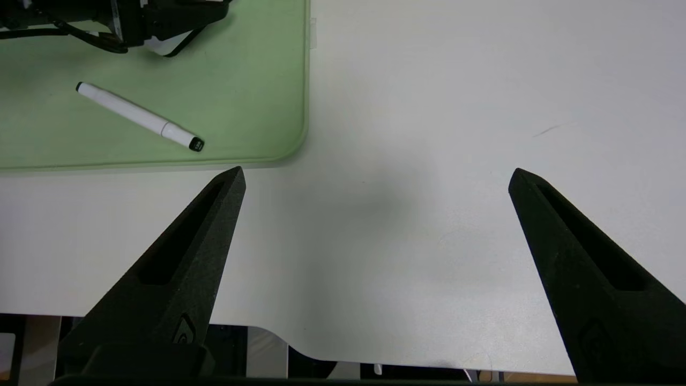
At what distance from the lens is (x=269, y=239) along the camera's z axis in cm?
31.0

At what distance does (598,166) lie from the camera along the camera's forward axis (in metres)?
0.271

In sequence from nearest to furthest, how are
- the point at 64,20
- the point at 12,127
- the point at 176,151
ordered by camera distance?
the point at 64,20 < the point at 176,151 < the point at 12,127

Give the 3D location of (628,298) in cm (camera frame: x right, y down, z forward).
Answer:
(5.5, 2.0, 6.7)

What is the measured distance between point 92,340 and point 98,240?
1.107 feet

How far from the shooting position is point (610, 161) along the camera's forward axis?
270mm

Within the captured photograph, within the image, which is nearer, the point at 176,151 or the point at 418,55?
the point at 418,55

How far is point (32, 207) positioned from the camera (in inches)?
14.00

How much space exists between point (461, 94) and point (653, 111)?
0.146 meters

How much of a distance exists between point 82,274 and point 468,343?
1.186 ft

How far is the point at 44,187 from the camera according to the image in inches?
14.03

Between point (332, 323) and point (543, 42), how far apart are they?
11.63 inches

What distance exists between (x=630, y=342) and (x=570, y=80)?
0.284 m

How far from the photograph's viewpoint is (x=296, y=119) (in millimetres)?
317

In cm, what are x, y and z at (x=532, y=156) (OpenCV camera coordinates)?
(15.1, -3.2, 28.0)

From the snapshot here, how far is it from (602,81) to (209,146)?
0.343 m

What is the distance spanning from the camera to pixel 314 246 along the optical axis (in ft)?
0.991

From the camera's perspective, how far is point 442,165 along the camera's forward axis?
11.48 inches

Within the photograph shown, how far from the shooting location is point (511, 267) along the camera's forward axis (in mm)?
273

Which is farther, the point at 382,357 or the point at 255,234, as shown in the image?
the point at 255,234

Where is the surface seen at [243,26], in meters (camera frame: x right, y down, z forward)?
(-0.101, -0.165, 0.338)

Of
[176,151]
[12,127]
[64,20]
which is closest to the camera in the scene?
[64,20]

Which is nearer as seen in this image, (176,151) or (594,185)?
(594,185)
